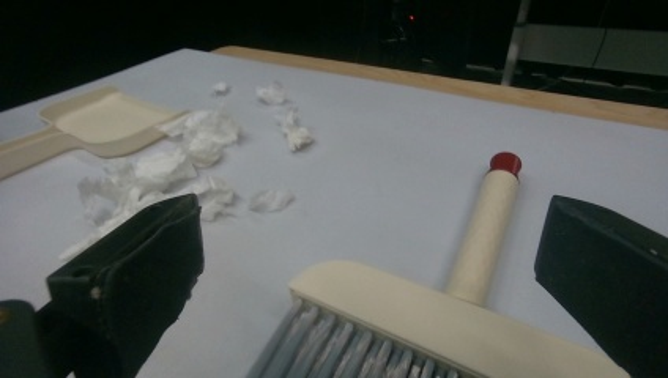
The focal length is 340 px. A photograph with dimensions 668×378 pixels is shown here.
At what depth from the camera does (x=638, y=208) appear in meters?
0.232

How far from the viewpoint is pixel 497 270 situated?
20.1cm

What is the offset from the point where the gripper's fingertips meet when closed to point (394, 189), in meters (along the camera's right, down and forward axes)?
(0.039, -0.008, 0.153)

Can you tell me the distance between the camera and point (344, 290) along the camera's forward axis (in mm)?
176

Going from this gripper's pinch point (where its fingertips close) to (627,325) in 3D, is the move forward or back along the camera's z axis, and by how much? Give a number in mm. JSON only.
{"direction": "back", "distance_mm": 47}

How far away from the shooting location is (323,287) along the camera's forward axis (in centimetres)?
17.9

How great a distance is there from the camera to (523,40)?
1457 mm

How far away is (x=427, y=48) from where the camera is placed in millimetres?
1982

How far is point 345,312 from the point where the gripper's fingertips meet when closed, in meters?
0.074

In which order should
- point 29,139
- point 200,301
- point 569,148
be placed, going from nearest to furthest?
point 200,301 → point 569,148 → point 29,139

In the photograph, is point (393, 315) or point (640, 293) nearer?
point (640, 293)

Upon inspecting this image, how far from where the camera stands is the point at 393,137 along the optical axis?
32.5 cm

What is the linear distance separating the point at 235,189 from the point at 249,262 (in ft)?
0.264

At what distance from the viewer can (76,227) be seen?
10.08 inches

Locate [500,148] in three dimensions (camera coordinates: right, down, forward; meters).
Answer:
(0.147, -0.036, 0.299)

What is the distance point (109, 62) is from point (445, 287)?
2.580ft

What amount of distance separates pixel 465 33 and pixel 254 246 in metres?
1.790

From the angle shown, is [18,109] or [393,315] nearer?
[393,315]

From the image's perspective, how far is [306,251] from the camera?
0.223m

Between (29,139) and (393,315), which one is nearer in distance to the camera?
(393,315)

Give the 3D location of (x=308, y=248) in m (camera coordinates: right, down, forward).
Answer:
(-0.016, 0.038, 0.225)

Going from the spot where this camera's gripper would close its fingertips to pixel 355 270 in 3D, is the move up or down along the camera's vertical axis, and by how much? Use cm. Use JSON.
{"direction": "down", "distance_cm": 3.5}

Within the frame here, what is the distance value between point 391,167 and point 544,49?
154.2cm

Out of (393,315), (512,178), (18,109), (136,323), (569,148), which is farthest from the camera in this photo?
(18,109)

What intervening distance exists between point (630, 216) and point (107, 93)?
1.845 ft

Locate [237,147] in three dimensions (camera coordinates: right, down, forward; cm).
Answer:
(-9.3, -4.1, 33.1)

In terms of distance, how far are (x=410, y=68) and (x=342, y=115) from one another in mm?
1851
